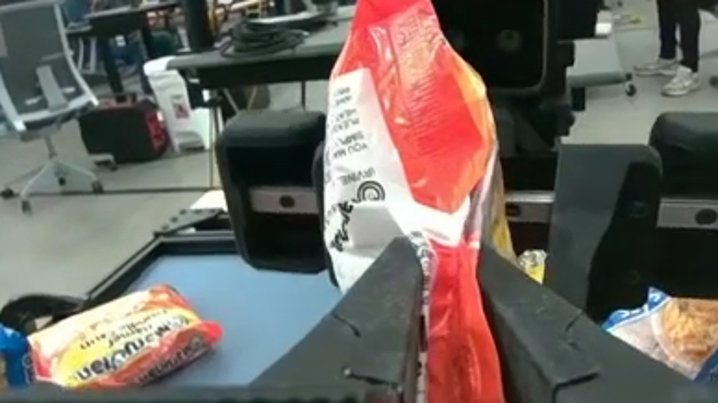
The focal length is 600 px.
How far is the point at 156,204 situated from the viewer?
10.874 ft

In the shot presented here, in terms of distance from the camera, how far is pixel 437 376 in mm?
87

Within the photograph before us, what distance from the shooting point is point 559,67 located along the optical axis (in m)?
0.191

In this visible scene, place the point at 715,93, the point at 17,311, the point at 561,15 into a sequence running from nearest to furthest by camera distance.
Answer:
the point at 561,15
the point at 17,311
the point at 715,93

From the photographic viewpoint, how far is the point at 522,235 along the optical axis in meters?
0.200

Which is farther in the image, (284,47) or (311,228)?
(284,47)

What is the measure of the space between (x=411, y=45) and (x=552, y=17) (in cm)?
8.0

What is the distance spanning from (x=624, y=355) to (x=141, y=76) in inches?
180.17

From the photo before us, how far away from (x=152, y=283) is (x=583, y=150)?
534 mm

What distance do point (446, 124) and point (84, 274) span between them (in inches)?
112.28

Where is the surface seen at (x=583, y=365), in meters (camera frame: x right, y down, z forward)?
(0.023, 0.017, 0.062)

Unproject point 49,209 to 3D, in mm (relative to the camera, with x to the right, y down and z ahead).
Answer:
(-1784, 43, 3521)

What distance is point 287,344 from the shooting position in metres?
0.487

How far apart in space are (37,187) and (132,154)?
599 millimetres

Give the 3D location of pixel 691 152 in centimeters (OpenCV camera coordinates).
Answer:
(9.6, -1.4, 16.9)

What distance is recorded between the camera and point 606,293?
0.571ft

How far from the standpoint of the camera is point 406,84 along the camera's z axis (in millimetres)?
116

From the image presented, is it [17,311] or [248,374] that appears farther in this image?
[17,311]

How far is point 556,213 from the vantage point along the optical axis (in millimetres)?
168

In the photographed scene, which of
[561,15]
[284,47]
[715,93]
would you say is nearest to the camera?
[561,15]

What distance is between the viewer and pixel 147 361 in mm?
456

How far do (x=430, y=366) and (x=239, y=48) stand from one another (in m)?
1.073

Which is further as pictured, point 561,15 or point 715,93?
point 715,93
